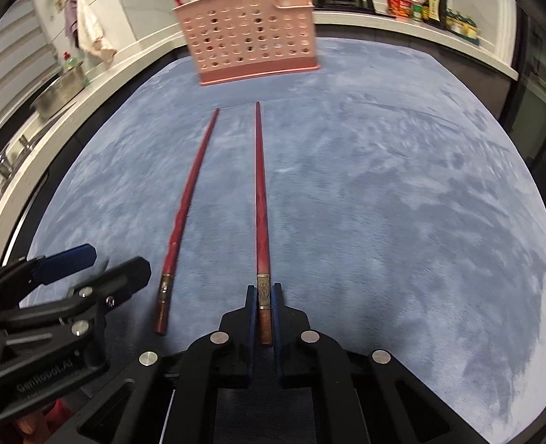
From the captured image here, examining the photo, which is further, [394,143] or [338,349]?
[394,143]

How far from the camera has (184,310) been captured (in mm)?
126

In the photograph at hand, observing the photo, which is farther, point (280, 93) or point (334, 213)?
point (280, 93)

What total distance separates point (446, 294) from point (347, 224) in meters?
0.079

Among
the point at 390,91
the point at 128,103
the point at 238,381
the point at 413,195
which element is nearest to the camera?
the point at 238,381

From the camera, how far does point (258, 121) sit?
21.7cm

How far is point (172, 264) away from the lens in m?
0.142

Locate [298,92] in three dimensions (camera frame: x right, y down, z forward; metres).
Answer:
(0.031, -0.154, 0.242)

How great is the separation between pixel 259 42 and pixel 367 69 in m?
0.164

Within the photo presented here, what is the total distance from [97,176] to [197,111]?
156 mm

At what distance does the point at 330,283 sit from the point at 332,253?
1.8 cm

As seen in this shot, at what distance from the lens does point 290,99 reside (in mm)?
235

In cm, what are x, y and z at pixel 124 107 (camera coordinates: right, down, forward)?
(-29.6, -23.9, 35.2)

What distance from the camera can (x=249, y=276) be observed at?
0.436ft

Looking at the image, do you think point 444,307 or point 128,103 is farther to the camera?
point 128,103

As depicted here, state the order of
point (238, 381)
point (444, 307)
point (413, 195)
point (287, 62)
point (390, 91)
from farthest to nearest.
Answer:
point (287, 62) → point (390, 91) → point (413, 195) → point (444, 307) → point (238, 381)

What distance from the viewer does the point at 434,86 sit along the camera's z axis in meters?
0.240

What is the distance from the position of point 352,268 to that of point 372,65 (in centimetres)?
34.5

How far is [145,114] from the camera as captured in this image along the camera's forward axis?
29.6 centimetres

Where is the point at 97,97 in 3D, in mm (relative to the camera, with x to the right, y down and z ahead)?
(-398, -298, 356)

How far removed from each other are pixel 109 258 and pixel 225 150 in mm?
141

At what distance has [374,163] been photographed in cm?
16.6

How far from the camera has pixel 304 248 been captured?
137 mm
